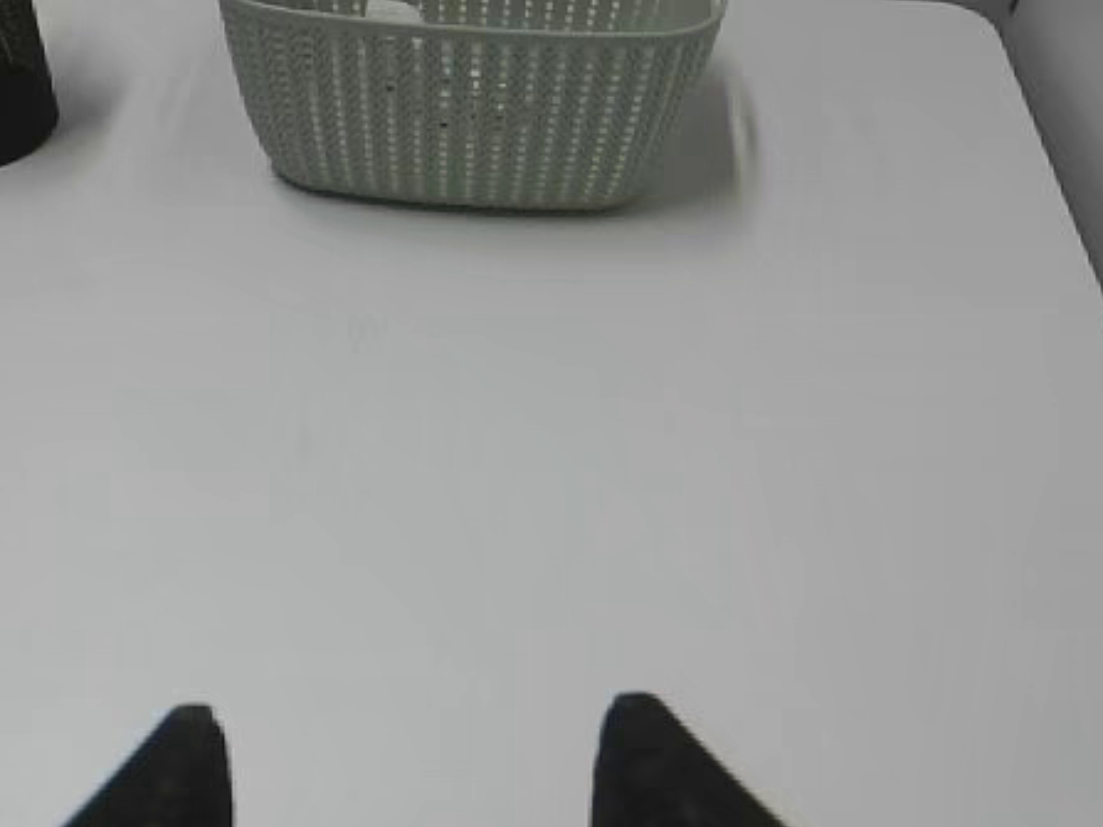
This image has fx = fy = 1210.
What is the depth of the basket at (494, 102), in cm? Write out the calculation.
True span: about 17.5 cm
Opposite edges: (245, 103), (682, 103)
Apparent span = 682 - 245 = 437 px
Depth = focal length * true span / apparent span = 1210 * 17.5 / 437 = 48.5 cm
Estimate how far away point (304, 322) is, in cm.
47.5
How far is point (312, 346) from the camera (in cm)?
46.6
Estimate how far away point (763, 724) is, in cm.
37.0
